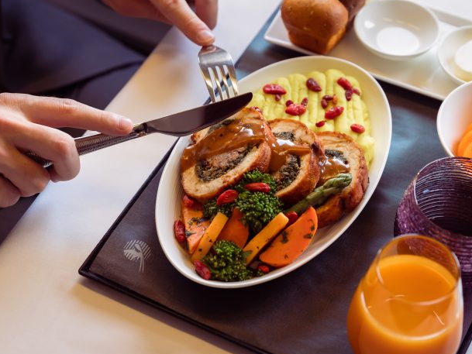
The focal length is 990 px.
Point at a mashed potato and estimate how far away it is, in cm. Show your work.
Location: (315, 106)
Edge pixels: (260, 88), (370, 123)
Apparent size = √((370 - 260)² + (123 - 88)²) = 115 px
Real size ≈ 9.6 cm
Depth = focal length × real size / apparent size = 990 × 9.6 / 115 = 82.6 cm
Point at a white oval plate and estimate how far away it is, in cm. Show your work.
Location: (324, 234)
Edge pixels: (166, 256), (381, 89)
Apparent size = √((381 - 166)² + (256 - 89)²) = 272 px
Real size ≈ 21.3 cm
Depth = focal length × real size / apparent size = 990 × 21.3 / 272 = 77.5 cm
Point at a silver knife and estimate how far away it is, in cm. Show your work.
Location: (163, 125)
Edge pixels: (35, 159), (252, 98)
Apparent size = √((252 - 35)² + (159 - 98)²) = 225 px
Real size ≈ 17.5 cm
Depth = focal length × real size / apparent size = 990 × 17.5 / 225 = 77.0 cm
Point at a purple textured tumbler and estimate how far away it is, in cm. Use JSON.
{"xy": [464, 214], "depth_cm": 71.4}
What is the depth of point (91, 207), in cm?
78.0
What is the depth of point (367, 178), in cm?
76.8
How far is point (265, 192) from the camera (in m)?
0.741
